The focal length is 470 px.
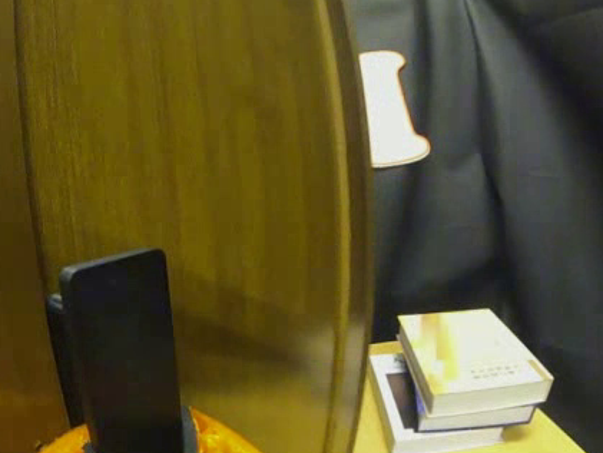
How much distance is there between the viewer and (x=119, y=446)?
10.2cm

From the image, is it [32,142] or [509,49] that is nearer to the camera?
[32,142]

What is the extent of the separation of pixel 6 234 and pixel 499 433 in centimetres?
63.5

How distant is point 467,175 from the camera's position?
108.6 cm

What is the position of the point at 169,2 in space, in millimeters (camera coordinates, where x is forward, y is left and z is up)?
(164, 48, 106)

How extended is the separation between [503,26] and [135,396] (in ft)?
3.936

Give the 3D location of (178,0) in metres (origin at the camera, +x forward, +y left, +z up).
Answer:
(0.167, 0.045, 0.108)

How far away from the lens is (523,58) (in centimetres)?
94.4

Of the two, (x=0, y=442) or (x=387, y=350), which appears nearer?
(x=0, y=442)

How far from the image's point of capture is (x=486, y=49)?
103.3cm

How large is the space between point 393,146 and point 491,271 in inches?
16.70

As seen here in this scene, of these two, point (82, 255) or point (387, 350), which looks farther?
point (387, 350)

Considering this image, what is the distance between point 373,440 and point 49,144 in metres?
0.595

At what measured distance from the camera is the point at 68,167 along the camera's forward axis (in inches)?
5.23

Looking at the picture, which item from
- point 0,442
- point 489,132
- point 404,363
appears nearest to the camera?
point 0,442

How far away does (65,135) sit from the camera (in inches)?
5.16

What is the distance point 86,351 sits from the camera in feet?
0.310

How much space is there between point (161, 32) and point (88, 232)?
9.5 cm

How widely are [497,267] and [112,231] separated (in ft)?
3.631

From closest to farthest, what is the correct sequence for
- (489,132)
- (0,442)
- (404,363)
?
(0,442), (404,363), (489,132)

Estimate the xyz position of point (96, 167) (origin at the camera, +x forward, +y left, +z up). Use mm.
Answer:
(142, 68, 23)

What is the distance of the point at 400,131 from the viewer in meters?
1.088

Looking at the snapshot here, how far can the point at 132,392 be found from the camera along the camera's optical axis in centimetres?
10.7
